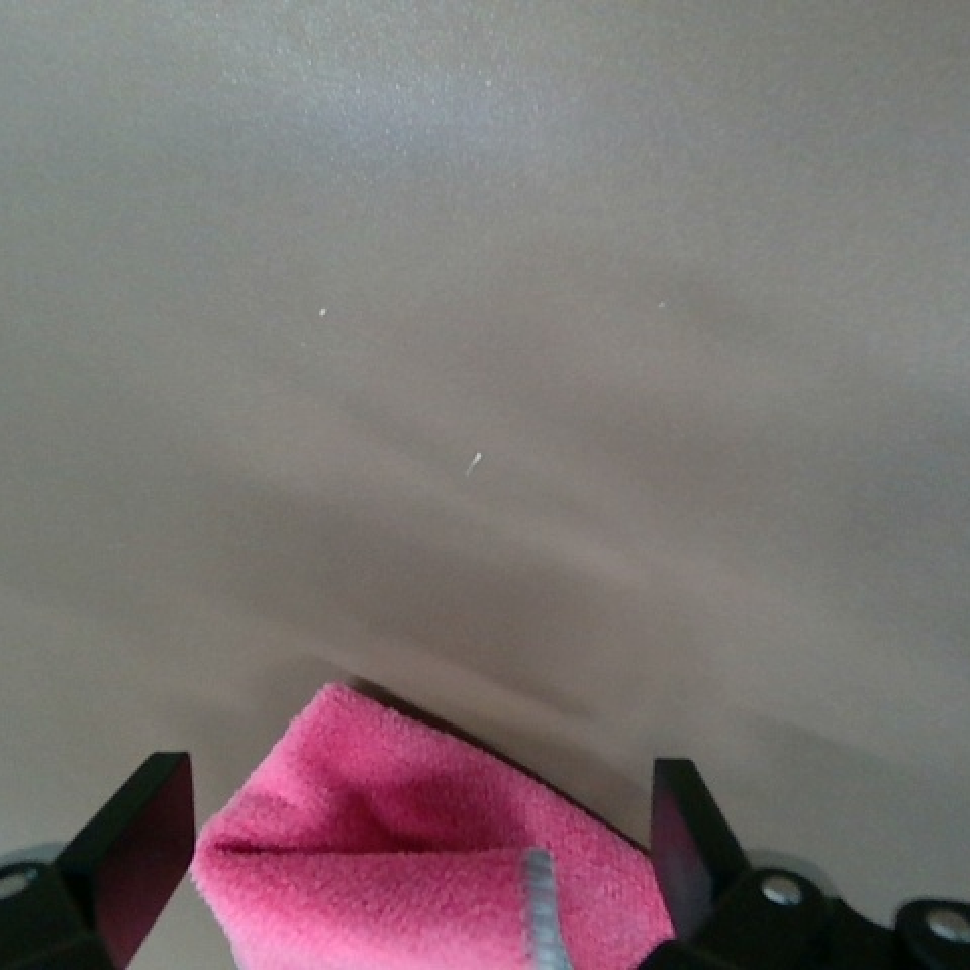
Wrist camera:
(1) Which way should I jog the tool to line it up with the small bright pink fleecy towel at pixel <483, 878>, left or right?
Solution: Right
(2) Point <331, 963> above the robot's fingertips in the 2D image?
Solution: No
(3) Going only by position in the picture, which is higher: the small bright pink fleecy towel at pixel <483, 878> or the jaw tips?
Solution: The jaw tips
